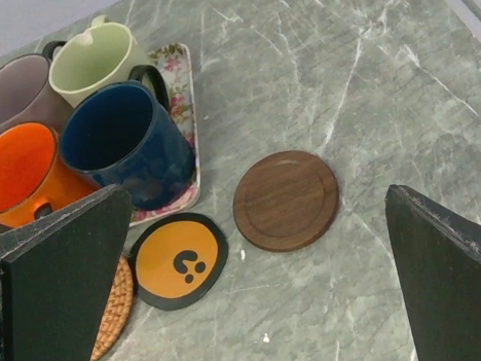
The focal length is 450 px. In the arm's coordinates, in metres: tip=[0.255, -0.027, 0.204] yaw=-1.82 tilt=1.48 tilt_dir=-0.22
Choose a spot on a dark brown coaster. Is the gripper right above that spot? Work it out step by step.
Dark brown coaster: pixel (286, 201)
Where the gripper would land: (355, 324)
Offset right in the picture ≈ -0.047 m
Offset up in the picture ≈ 0.097 m
Picture right, in the arm's axes = (cos(yaw), sin(yaw)) = (cos(-1.82), sin(-1.82)) = (-0.247, -0.969)
Picture up, in the arm's axes = (-sin(yaw), cos(yaw)) = (0.969, -0.247)
Move = offset right * picture right + offset up * picture up = -0.047 * (-0.247, -0.969) + 0.097 * (0.969, -0.247) = (0.106, 0.022) m
Goal = tip + move = (0.255, -0.027) + (0.106, 0.022) = (0.361, -0.005) m
Length of the move = sqrt(0.106^2 + 0.022^2) = 0.108 m
Lined up (within 0.02 m)? 0.108 >= 0.02, so no
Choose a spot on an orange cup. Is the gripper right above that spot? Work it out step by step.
Orange cup: pixel (22, 152)
Where the gripper would land: (355, 324)
Offset right in the picture ≈ -0.271 m
Offset up in the picture ≈ 0.143 m
Picture right, in the arm's axes = (cos(yaw), sin(yaw)) = (cos(-1.82), sin(-1.82)) = (-0.247, -0.969)
Picture up, in the arm's axes = (-sin(yaw), cos(yaw)) = (0.969, -0.247)
Move = offset right * picture right + offset up * picture up = -0.271 * (-0.247, -0.969) + 0.143 * (0.969, -0.247) = (0.206, 0.227) m
Goal = tip + move = (0.255, -0.027) + (0.206, 0.227) = (0.461, 0.200) m
Length of the move = sqrt(0.206^2 + 0.227^2) = 0.307 m
Lined up (within 0.02 m)? 0.307 >= 0.02, so no
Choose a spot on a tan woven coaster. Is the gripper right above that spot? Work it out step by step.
Tan woven coaster: pixel (119, 303)
Where the gripper would land: (355, 324)
Offset right in the picture ≈ -0.187 m
Offset up in the picture ≈ 0.024 m
Picture right, in the arm's axes = (cos(yaw), sin(yaw)) = (cos(-1.82), sin(-1.82)) = (-0.247, -0.969)
Picture up, in the arm's axes = (-sin(yaw), cos(yaw)) = (0.969, -0.247)
Move = offset right * picture right + offset up * picture up = -0.187 * (-0.247, -0.969) + 0.024 * (0.969, -0.247) = (0.069, 0.175) m
Goal = tip + move = (0.255, -0.027) + (0.069, 0.175) = (0.324, 0.148) m
Length of the move = sqrt(0.069^2 + 0.175^2) = 0.188 m
Lined up (within 0.02 m)? 0.188 >= 0.02, so no
